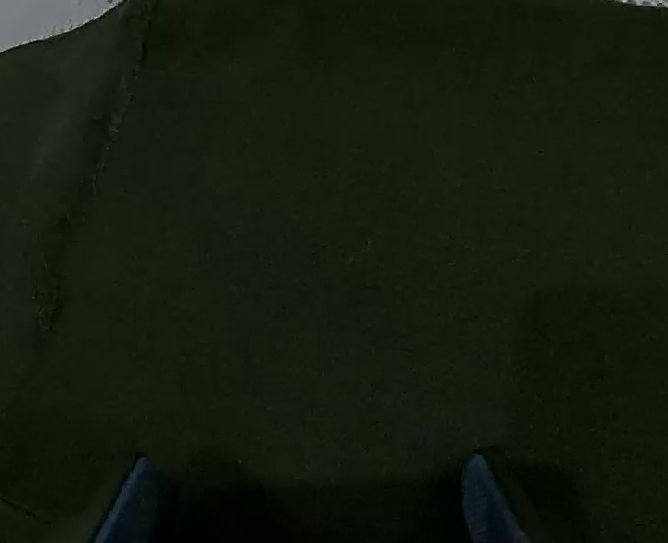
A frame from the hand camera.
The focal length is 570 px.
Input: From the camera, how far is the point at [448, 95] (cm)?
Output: approximately 15.8 centimetres
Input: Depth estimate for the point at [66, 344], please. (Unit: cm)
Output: approximately 15.3 centimetres
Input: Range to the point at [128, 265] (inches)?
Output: approximately 6.3 inches
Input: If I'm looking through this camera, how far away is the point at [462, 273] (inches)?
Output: approximately 5.3 inches
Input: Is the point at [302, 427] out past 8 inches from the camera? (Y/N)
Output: N
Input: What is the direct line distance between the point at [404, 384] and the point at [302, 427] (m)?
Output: approximately 0.025 metres
